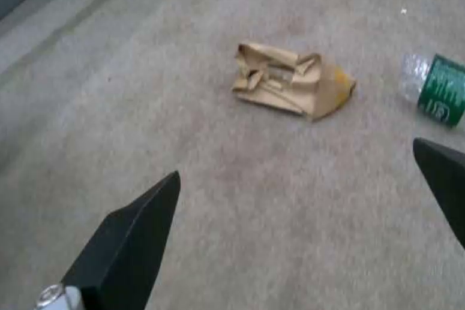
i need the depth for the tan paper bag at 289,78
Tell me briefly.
The tan paper bag at 289,78 appears at a camera distance of 0.409 metres.
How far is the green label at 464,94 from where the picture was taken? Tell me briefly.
The green label at 464,94 is at a depth of 0.349 metres.
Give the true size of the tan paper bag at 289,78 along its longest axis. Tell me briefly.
At full length, the tan paper bag at 289,78 measures close to 0.165 metres.
